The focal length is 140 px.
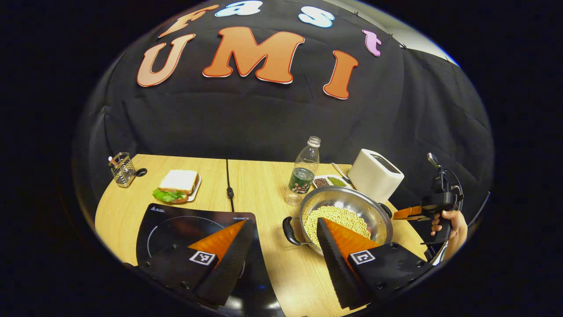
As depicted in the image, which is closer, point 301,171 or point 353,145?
point 301,171

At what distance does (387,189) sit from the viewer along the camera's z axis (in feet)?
1.21

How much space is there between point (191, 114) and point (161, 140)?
0.24 metres

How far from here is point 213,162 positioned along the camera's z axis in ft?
1.75

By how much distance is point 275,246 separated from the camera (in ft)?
0.87

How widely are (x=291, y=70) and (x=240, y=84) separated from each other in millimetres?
205

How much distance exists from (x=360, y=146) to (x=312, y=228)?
0.52m

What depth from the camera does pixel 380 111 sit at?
50.4cm

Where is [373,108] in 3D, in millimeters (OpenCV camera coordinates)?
(429, -263, 506)

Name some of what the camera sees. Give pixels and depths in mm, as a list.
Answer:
- counter (272,246): 264 mm
- induction cooktop (175,231): 191 mm

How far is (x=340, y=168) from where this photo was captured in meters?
0.65

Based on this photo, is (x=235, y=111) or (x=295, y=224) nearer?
(x=295, y=224)

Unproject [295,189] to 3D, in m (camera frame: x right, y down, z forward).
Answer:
(0.039, 0.094, 0.365)

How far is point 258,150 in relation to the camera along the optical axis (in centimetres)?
64.0

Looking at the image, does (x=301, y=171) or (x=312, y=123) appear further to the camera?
(x=312, y=123)

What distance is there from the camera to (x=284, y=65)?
42.7 centimetres

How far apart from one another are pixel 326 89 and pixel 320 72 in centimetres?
8.5

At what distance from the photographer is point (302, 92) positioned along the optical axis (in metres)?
0.50
